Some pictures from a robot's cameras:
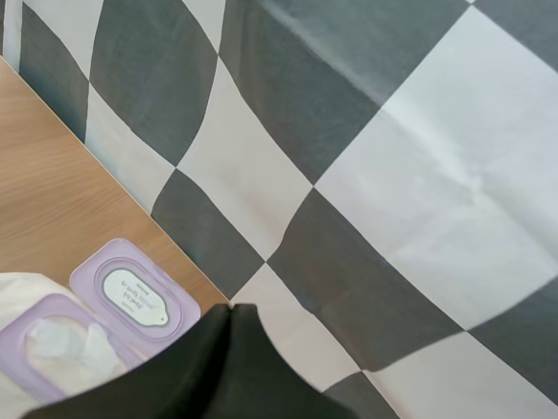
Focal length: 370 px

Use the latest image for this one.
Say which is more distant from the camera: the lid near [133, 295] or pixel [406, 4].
The lid near [133, 295] is further.
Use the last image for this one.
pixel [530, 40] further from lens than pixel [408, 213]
No
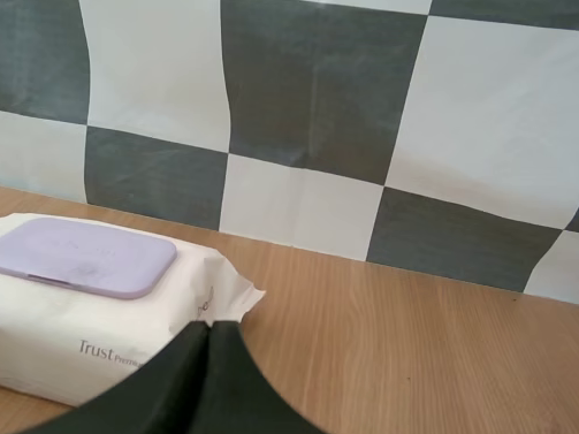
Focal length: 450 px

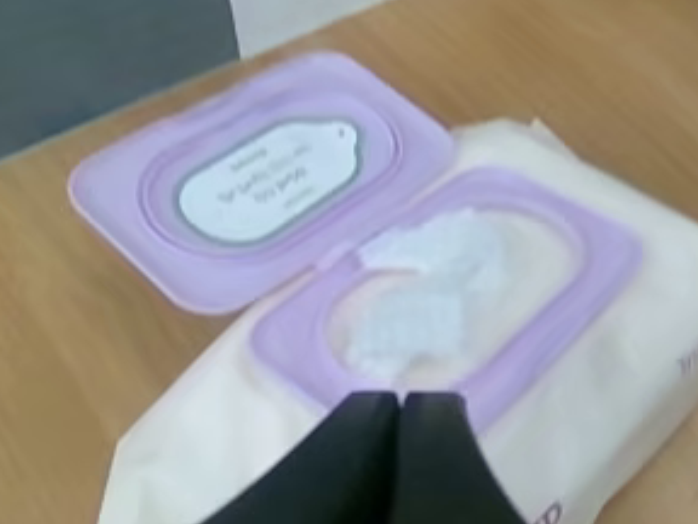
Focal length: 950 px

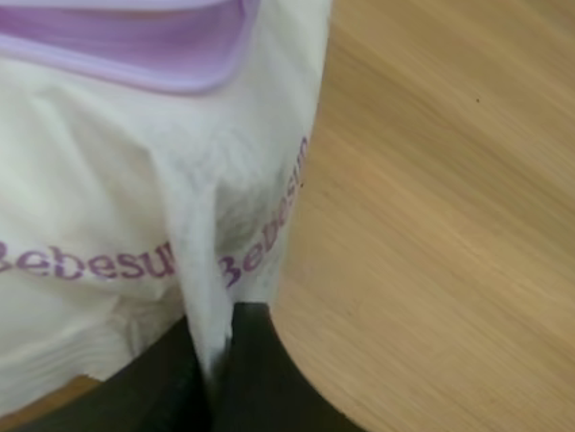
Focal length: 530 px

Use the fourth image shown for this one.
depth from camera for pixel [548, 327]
About 24.8 cm from the camera.
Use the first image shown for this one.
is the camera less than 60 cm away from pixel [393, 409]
Yes
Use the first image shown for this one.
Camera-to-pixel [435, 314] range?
Depth: 28.4 cm.
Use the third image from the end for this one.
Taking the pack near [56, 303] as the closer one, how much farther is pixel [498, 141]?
It's 13.9 cm deeper.
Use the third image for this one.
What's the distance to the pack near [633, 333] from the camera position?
Looks like 27.8 cm.
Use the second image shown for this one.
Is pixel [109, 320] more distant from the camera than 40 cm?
No
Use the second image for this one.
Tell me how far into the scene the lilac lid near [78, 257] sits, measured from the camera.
I'd estimate 26.0 cm.
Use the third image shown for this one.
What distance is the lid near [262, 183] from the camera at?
It's 30.6 cm away.
